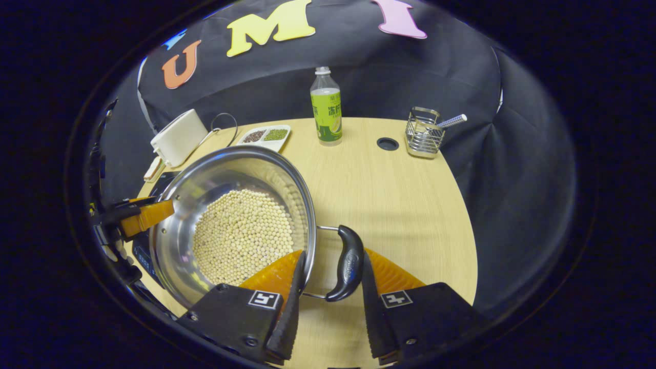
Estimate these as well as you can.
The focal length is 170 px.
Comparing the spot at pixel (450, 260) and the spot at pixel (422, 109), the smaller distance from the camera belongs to the spot at pixel (450, 260).
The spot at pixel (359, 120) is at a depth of 47.9 centimeters.
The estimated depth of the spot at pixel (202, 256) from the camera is 18.0 centimeters.
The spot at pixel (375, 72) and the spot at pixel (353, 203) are 51.6 centimeters apart.
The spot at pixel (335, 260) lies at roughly 22.4 centimeters from the camera.
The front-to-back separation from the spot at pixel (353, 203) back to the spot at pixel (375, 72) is 12.8 centimeters.
